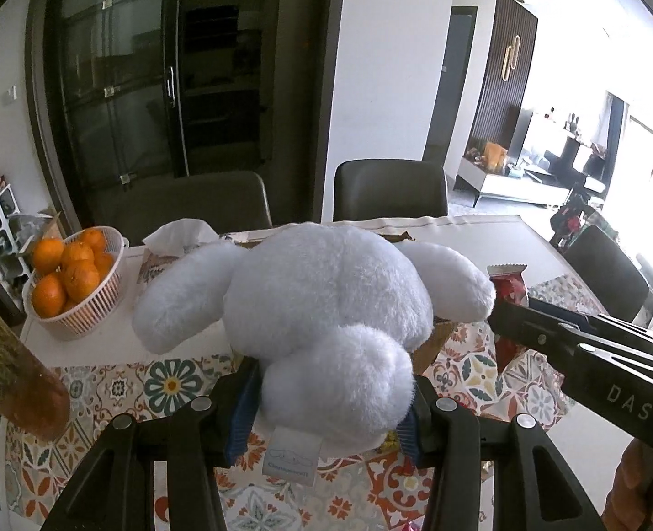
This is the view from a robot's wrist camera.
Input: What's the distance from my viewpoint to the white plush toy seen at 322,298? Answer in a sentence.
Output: Along the camera's viewing axis, the white plush toy seen at 322,298 is 84 mm out.
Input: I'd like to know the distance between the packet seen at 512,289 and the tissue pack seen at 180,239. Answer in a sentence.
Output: The direct distance between the packet seen at 512,289 and the tissue pack seen at 180,239 works out to 457 mm.
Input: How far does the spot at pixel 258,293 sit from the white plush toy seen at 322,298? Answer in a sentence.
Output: Measured point to point, the white plush toy seen at 322,298 and the spot at pixel 258,293 are 20 mm apart.
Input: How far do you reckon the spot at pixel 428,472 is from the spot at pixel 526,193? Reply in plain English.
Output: Straight-line distance, the spot at pixel 428,472 to the spot at pixel 526,193: 3232 mm.
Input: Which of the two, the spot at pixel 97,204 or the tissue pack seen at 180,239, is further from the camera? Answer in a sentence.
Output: Between the spot at pixel 97,204 and the tissue pack seen at 180,239, the object deeper in the scene is the spot at pixel 97,204.
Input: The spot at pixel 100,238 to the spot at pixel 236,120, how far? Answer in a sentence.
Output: The distance from the spot at pixel 100,238 to the spot at pixel 236,120 is 1225 mm.
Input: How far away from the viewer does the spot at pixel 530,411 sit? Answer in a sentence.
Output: The estimated depth of the spot at pixel 530,411 from the camera is 323 mm.
